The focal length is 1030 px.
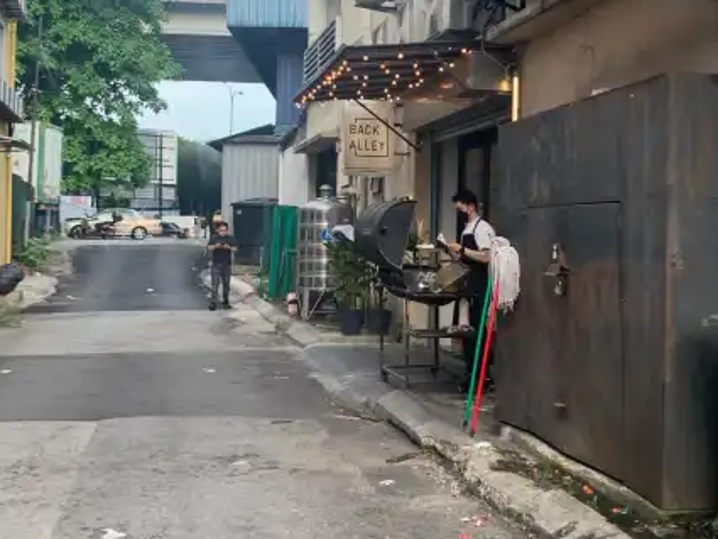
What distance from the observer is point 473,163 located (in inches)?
498

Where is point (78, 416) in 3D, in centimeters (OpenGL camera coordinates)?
(-243, -127, -912)

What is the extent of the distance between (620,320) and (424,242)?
518 cm

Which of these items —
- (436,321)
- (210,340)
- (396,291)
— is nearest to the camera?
(396,291)

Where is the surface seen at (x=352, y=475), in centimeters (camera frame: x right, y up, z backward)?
(-4, -141, -711)

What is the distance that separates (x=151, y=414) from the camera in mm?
9218

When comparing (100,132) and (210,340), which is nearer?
(210,340)

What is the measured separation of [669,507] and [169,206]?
7285 centimetres

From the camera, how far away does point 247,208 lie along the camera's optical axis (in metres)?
32.0

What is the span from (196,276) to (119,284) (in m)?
2.94

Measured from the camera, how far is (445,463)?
7.44 metres

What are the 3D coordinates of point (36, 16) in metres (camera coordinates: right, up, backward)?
(-10.53, 8.29, -33.79)

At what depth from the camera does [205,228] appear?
5434 cm

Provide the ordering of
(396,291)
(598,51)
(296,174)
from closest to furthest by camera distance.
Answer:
(598,51) → (396,291) → (296,174)

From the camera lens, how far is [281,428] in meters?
8.79

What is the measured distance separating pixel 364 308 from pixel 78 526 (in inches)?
373

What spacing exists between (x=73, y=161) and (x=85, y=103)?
199 centimetres

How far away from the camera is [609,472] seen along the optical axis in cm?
606

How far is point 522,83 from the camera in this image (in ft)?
32.3

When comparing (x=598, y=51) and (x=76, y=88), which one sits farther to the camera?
(x=76, y=88)

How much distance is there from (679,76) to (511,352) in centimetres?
296

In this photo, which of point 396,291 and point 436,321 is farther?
point 436,321

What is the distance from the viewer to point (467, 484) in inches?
267
